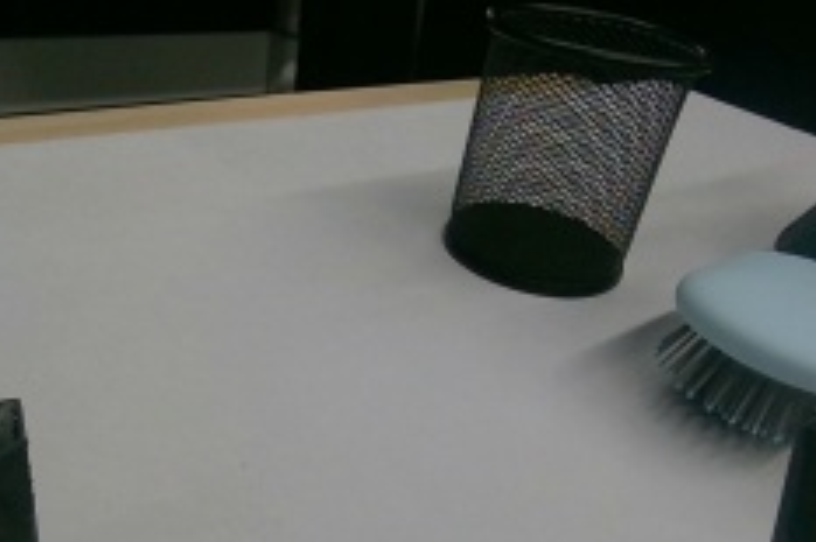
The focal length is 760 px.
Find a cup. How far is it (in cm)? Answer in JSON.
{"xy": [590, 71], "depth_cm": 27.2}
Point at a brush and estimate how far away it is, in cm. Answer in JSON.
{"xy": [796, 337], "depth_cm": 23.6}
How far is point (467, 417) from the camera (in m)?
0.247
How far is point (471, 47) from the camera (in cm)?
168.8
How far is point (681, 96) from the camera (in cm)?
28.8
